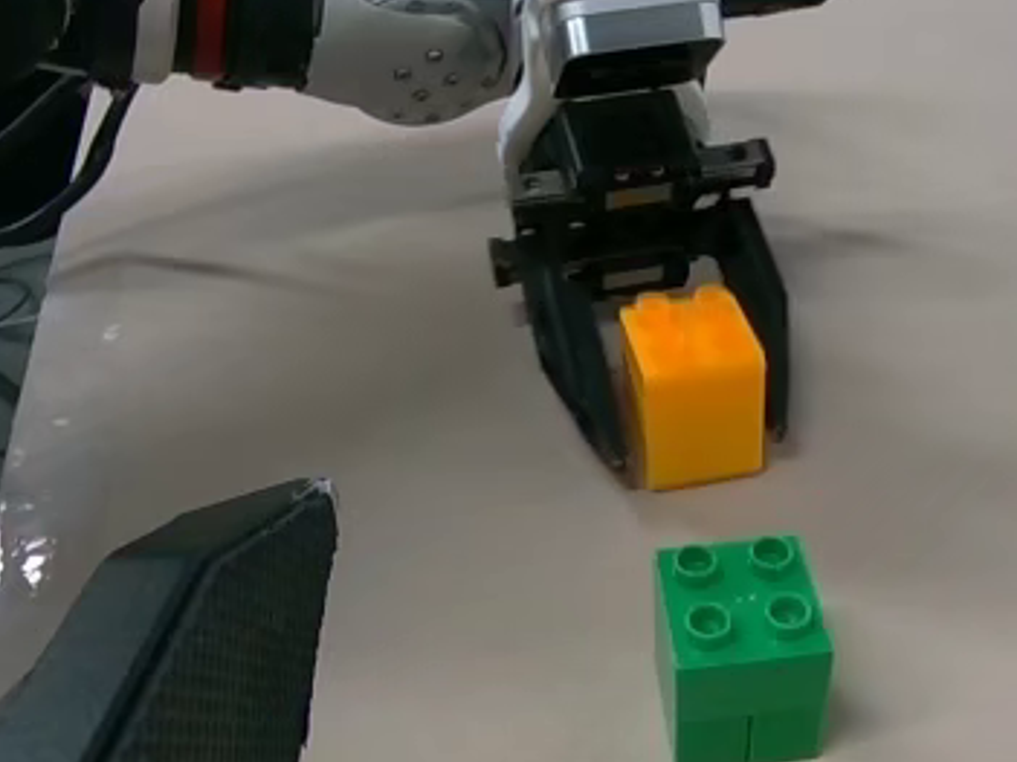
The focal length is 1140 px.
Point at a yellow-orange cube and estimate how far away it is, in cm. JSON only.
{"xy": [691, 352], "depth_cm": 29.2}
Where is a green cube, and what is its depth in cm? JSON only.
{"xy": [743, 644], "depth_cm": 22.2}
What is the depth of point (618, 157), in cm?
31.6
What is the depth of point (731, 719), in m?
0.233
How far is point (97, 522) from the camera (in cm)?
31.9
